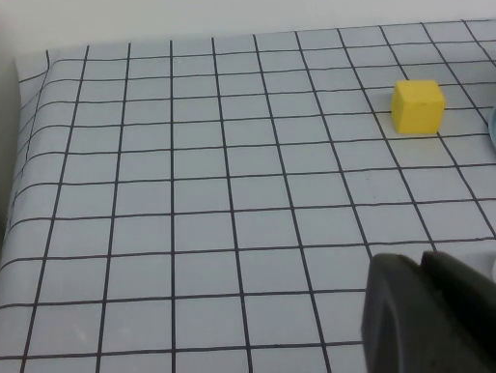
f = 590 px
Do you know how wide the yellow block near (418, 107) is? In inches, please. About 1.9 inches.
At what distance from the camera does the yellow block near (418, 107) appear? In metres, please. About 0.543 metres.
